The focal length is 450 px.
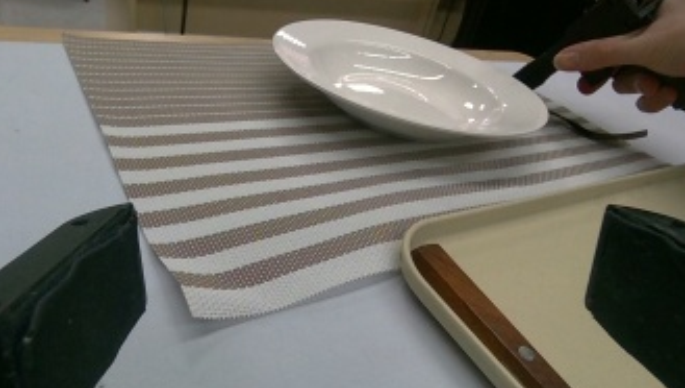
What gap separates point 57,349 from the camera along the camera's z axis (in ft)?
0.195

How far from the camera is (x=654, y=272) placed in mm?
79

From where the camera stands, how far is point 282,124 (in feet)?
0.980

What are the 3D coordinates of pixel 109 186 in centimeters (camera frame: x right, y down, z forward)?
(-10.8, -0.3, 20.2)

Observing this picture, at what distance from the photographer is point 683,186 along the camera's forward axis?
1.222 ft

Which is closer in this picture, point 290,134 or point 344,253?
point 344,253

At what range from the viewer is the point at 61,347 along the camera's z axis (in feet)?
0.197

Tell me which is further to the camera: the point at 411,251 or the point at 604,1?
the point at 604,1

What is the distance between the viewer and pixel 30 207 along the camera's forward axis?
0.587 ft

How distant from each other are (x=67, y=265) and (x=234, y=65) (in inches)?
12.96

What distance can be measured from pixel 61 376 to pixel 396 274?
6.24 inches

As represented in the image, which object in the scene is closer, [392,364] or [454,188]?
[392,364]

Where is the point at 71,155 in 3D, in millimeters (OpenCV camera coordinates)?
(-134, -19, 215)

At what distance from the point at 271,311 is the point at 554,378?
4.09 inches

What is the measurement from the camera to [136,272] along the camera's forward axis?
0.086 meters

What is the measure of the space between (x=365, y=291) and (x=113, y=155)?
143 millimetres

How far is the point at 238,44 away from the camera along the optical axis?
420mm

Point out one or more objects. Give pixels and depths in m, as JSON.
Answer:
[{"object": "fork", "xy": [600, 136], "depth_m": 0.431}]
